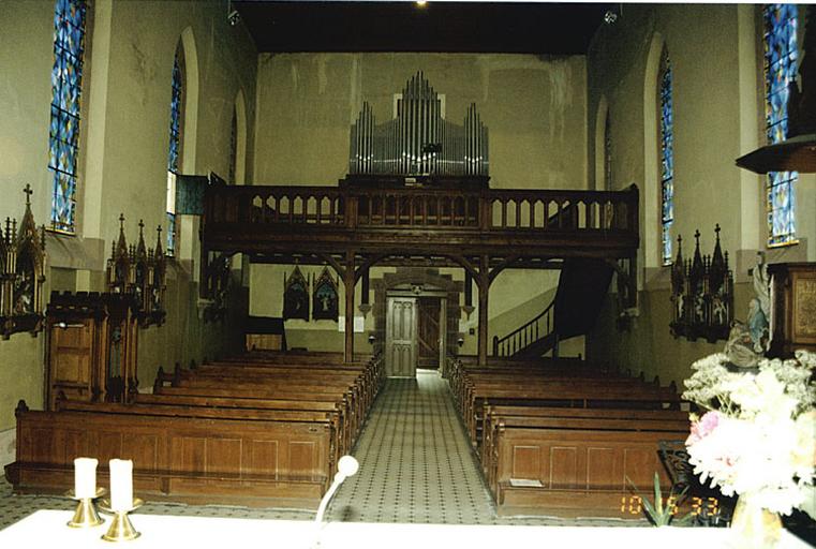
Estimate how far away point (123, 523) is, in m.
2.49
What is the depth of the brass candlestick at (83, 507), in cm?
260.7
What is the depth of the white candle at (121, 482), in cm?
250.2
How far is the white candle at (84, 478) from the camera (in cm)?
261.5
